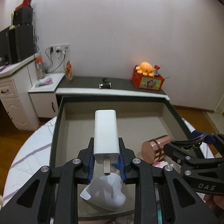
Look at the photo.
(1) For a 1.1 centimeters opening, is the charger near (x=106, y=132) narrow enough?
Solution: No.
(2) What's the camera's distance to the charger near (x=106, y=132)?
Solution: Maybe 98 millimeters.
